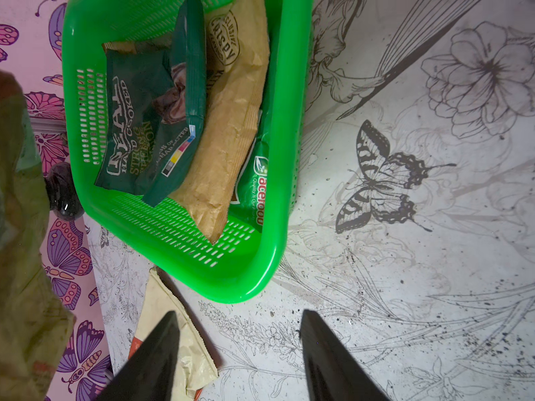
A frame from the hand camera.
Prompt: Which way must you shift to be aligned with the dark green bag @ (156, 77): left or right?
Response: left

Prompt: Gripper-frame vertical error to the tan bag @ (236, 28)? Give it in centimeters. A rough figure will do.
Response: 12 cm up

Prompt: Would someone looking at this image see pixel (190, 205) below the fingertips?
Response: no

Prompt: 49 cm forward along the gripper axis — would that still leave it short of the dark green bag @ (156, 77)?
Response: no

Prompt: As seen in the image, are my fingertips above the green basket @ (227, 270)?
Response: no

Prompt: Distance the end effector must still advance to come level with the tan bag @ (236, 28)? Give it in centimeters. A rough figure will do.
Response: approx. 17 cm

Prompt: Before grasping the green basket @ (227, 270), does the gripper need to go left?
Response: yes

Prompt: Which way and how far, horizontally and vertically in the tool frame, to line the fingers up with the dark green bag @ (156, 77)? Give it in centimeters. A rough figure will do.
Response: 10 cm to the left; 9 cm up

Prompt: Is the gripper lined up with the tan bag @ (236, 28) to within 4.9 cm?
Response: no

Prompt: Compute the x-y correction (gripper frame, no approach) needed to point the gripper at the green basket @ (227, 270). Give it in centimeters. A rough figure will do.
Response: 1 cm to the left; 4 cm down

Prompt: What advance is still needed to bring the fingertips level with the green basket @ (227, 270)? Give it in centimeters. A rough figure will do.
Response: approx. 7 cm

